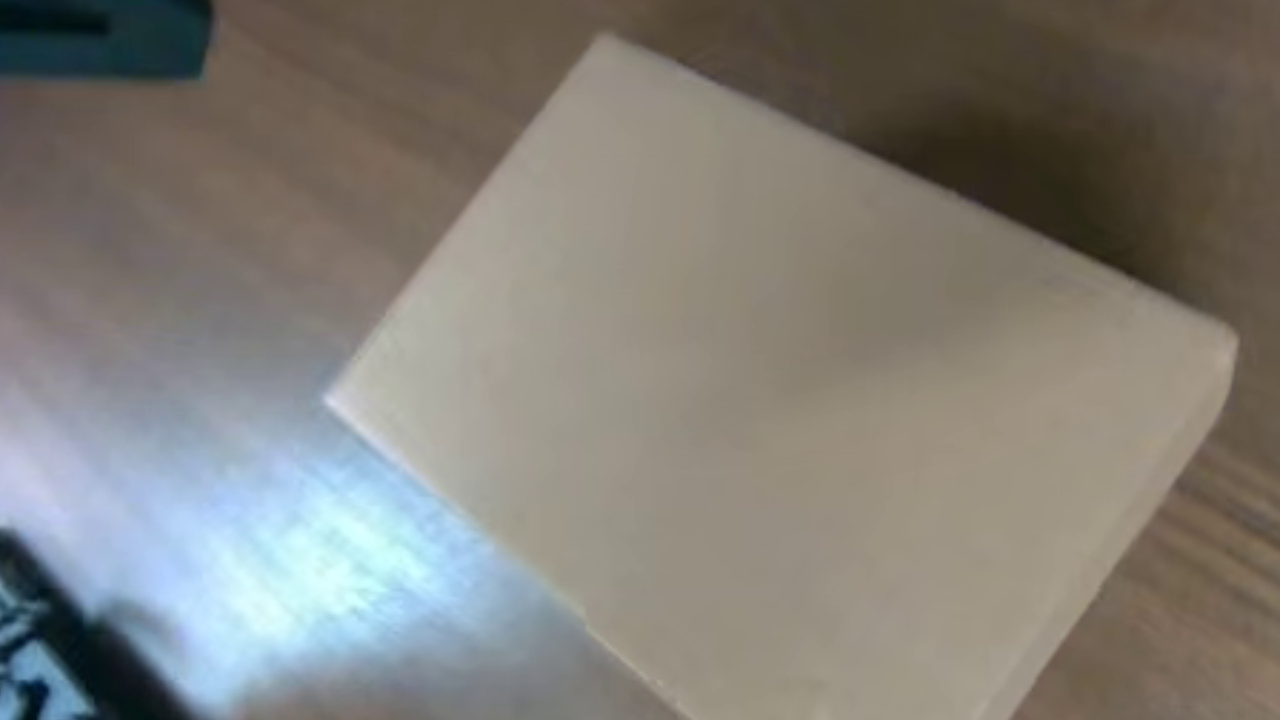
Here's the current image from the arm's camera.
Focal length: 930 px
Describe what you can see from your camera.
A plain beige, box-shaped object sits at an angle on a brown wood-grain surface. A bright patch of light reflects off the surface at the lower left. Parts of a dark teal object and a black object show at the left edge.
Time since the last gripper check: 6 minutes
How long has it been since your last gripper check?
6 minutes
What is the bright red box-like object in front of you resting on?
It's beige, not red, and it's on a wood-grain surface.
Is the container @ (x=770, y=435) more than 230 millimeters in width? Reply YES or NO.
NO
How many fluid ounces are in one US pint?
There are 16 US fluid ounces in one US pint.
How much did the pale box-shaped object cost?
I can't tell its price from the photo.
